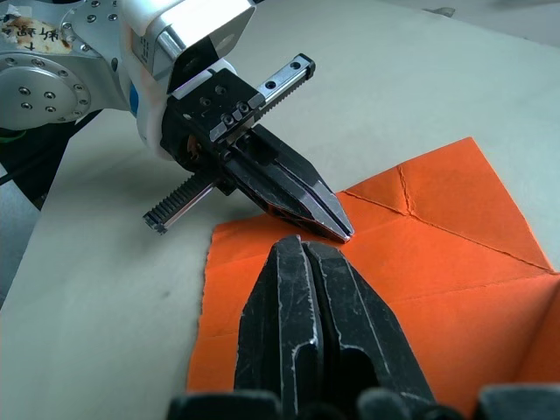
1. Report the point-to-point distance between pixel (248, 316) and pixel (219, 311).
Options: 100 mm | 185 mm | 54 mm | 29 mm
100 mm
2. Report the point-to-point distance between pixel (468, 315) and pixel (414, 159).
Options: 179 mm | 39 mm | 84 mm | 18 mm
84 mm
3. Report the point-to-point distance between pixel (338, 273) and pixel (540, 138).
Options: 1038 mm | 559 mm | 301 mm | 162 mm
162 mm
4. What's the depth to pixel (426, 294)?
Options: 280 mm | 192 mm | 132 mm | 408 mm
132 mm
5. Could you estimate how far pixel (219, 311) is from the camera?
Options: 162 mm | 67 mm | 43 mm | 104 mm
162 mm
6. Is it the case that pixel (468, 315) lies farther from the camera than pixel (540, 138)?
Options: No | Yes
No
7. I'd like the distance from the camera to pixel (414, 159).
Options: 42 mm | 68 mm | 176 mm | 109 mm
176 mm
8. What's the distance from my viewpoint to pixel (248, 316)?
Options: 110 mm | 175 mm | 43 mm | 69 mm
69 mm
